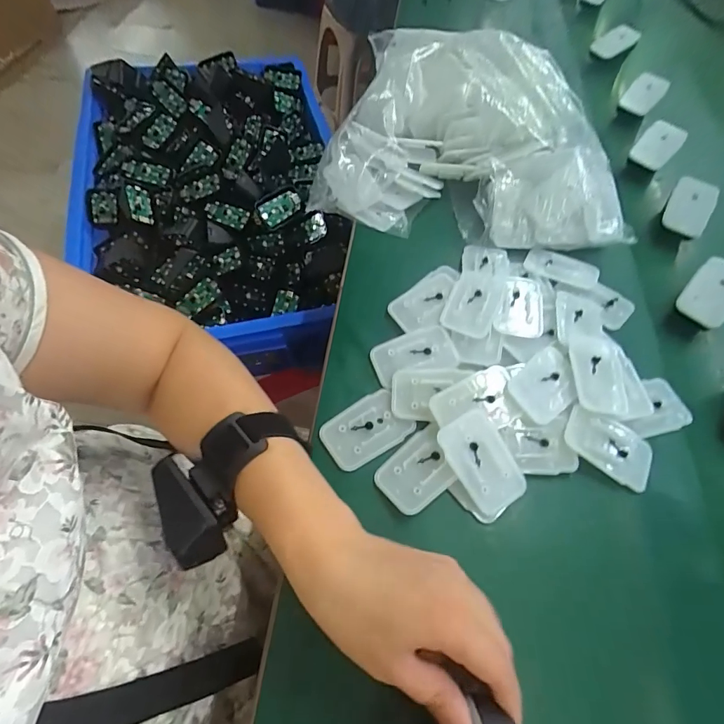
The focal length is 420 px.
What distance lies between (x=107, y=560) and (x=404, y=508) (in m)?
0.197

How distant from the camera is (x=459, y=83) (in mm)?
463

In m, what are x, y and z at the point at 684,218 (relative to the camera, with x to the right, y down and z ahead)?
(0.334, -0.149, 0.437)

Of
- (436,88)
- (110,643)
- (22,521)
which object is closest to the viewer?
(22,521)

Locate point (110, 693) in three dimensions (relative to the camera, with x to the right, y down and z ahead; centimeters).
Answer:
(-14.4, 18.9, 24.1)

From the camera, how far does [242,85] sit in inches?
27.23

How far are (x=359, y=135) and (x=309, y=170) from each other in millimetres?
205

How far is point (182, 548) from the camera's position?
0.768 ft

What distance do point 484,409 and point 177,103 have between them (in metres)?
0.698

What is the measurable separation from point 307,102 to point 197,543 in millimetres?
749

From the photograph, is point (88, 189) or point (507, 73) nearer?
point (507, 73)

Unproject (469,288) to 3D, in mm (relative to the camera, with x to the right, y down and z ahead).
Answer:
(96, -65, 377)

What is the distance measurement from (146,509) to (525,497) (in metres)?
0.282

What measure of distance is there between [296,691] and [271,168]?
63.7 centimetres

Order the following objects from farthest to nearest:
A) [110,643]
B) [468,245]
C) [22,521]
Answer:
[468,245] → [110,643] → [22,521]

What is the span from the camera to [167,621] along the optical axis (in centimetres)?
28.1

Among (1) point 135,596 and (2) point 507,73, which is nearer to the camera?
(1) point 135,596

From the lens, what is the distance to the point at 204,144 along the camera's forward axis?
2.060ft

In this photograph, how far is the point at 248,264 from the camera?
1.960 ft

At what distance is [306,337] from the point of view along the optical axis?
534 mm

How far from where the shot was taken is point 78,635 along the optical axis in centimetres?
24.3

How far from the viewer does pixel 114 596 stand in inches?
10.38

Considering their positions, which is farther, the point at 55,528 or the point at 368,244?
the point at 368,244
